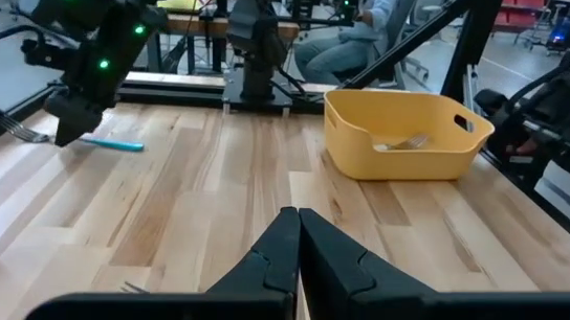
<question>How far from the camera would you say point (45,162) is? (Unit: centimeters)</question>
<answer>~41 cm</answer>
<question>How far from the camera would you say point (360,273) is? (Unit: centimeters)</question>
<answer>~6 cm</answer>
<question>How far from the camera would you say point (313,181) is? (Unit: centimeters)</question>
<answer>~44 cm</answer>
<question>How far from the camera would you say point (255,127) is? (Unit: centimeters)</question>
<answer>~57 cm</answer>
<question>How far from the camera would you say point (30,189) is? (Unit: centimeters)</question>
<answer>~37 cm</answer>
